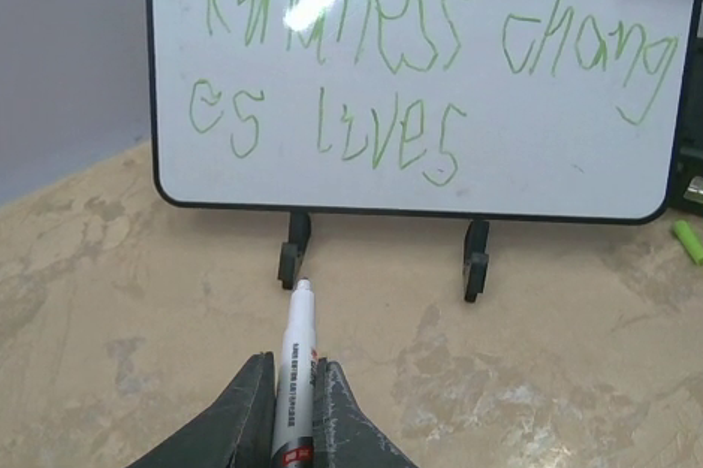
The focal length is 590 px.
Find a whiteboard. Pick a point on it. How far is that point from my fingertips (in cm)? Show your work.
Where the fingertips would meet: pixel (296, 370), depth ≈ 14.8 cm
Whiteboard: pixel (376, 60), depth ≈ 45.2 cm
Ahead = object depth - fingertip depth = 45.2 - 14.8 = 30.4 cm
Right of the fingertips ≈ 4.5 cm
Down from the fingertips ≈ -19.0 cm
Straight-line distance = √(ahead² + right² + down²) = √(30.4² + 4.5² + (-19.0)²) = 36.1 cm
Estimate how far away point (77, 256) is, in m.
0.535
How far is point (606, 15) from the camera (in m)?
0.421
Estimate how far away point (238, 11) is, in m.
0.458
